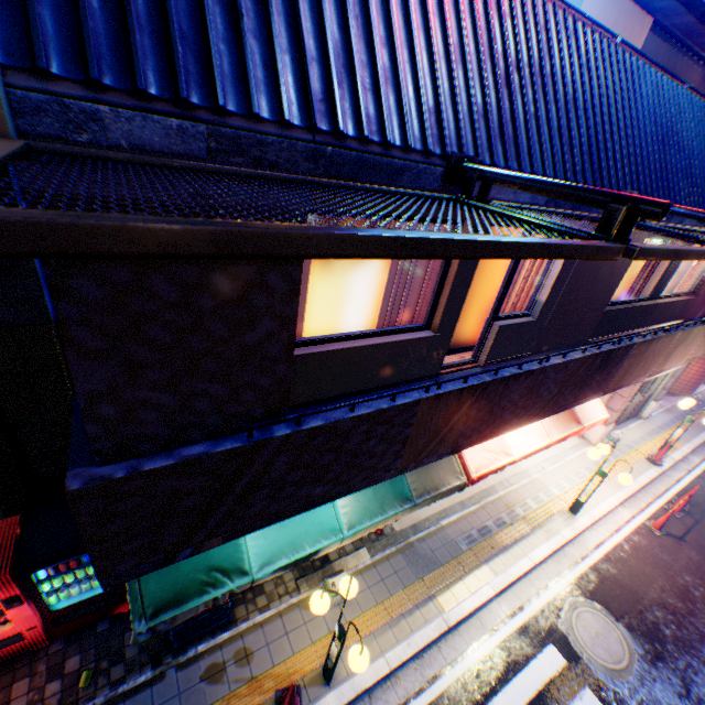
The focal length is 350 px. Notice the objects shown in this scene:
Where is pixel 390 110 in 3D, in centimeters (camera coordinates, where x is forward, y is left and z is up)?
(220, -24, 151)

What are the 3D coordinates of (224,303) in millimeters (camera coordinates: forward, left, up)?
(2146, 781, 298)

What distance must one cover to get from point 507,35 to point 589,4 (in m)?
5.02

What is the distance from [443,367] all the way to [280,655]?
5576 mm

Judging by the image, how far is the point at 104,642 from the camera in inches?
224

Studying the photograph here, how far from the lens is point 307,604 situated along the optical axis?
6621 mm

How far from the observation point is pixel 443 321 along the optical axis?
5.26 meters

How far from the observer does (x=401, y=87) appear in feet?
7.29

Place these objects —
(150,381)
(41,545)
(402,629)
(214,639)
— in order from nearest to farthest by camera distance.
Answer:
(150,381)
(41,545)
(214,639)
(402,629)

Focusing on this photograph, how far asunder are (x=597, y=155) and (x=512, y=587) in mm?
8345

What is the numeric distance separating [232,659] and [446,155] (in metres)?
7.64

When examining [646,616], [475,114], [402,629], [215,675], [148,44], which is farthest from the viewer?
[646,616]

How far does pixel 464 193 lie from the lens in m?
2.39

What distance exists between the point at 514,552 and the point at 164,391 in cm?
898

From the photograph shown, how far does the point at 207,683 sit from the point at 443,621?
4.19 metres

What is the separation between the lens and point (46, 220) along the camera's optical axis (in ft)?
1.97

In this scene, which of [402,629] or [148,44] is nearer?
[148,44]

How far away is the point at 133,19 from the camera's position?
149cm

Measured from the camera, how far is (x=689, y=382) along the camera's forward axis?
53.0 feet

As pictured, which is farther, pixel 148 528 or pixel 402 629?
pixel 402 629

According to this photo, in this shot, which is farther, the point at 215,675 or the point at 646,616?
the point at 646,616

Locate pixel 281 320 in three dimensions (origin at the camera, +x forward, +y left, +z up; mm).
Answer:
(2410, 486, 222)

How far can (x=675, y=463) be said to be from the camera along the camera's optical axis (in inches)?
491
